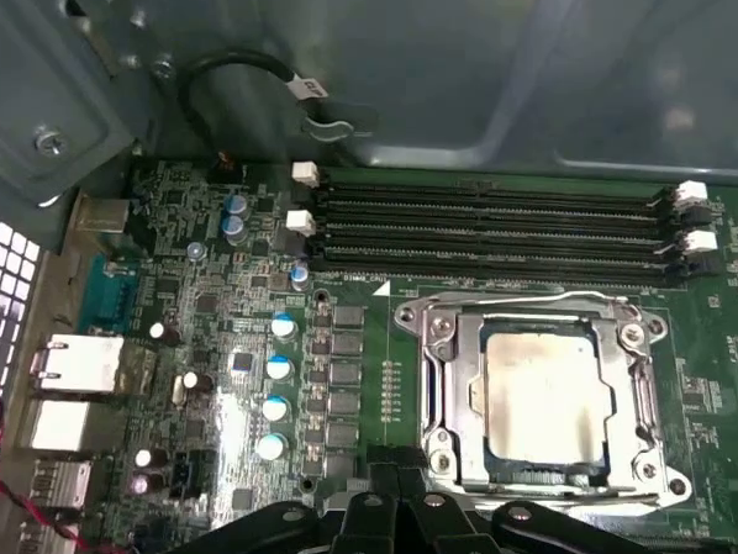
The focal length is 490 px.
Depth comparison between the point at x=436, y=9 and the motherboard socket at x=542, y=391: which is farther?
the motherboard socket at x=542, y=391
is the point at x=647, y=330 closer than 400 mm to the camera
Yes.
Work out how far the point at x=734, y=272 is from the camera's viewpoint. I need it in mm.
I'd say 195 mm.
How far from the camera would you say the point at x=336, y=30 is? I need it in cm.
That's 14.5 cm.
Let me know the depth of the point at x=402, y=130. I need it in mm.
The point at x=402, y=130 sits about 189 mm away.
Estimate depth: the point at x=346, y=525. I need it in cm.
The depth is 10.3 cm.
